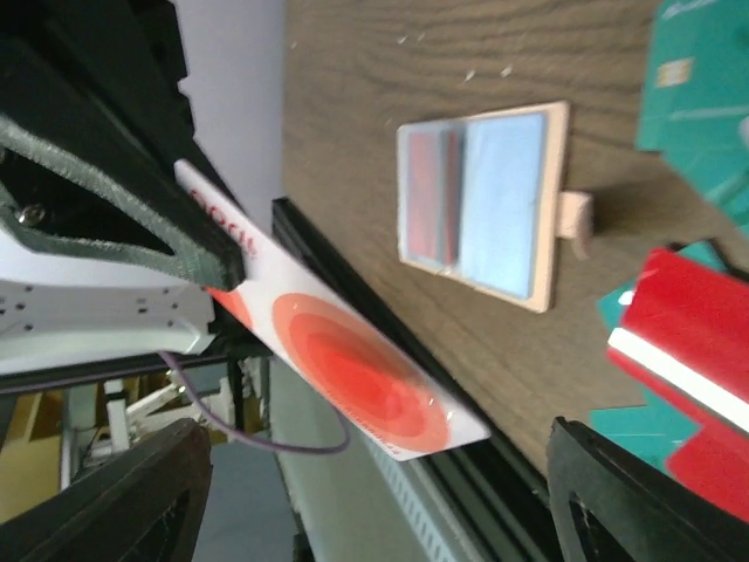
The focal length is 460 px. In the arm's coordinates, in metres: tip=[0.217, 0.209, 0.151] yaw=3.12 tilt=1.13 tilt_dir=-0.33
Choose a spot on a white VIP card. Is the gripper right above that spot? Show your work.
White VIP card: at (293, 310)
Spot straight below the gripper: (445, 429)
Gap right in the image ≈ -0.024 m
Gap up in the image ≈ 0.024 m
Image right, in the arm's axes = (cos(yaw), sin(yaw)) = (cos(3.12), sin(3.12)) = (-1.000, 0.022)
Image up, in the arm's axes = (-sin(yaw), cos(yaw)) = (-0.022, -1.000)
Move = gap right · image right + gap up · image up = -0.024 · (-1.000, 0.022) + 0.024 · (-0.022, -1.000) = (0.023, -0.025) m
New position = tip + move = (0.217, 0.209) + (0.023, -0.025) = (0.240, 0.184) m
Distance to move = √(0.023² + (-0.025)²) = 0.034 m
Lined up (within 0.02 m)? 0.034 ≥ 0.02, so no
